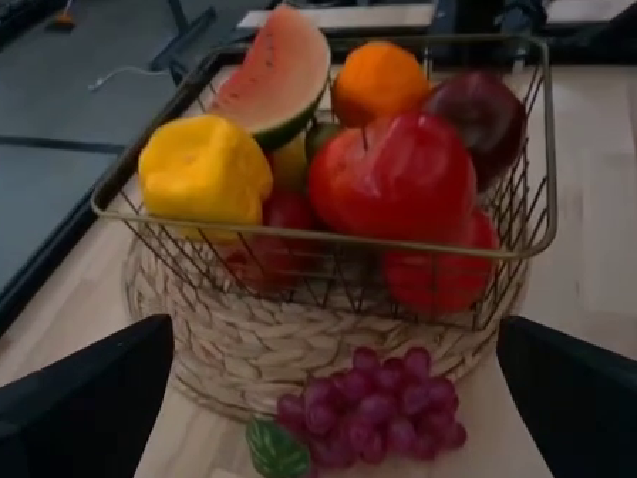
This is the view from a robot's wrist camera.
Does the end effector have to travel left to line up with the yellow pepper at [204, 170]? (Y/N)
Y
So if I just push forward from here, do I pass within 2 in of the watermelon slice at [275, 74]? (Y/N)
N
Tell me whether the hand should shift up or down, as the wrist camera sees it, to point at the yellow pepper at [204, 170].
up
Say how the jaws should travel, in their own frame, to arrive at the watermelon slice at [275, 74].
left 1.3 in, up 2.7 in and forward 10.8 in
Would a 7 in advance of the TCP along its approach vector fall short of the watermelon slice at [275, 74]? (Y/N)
Y
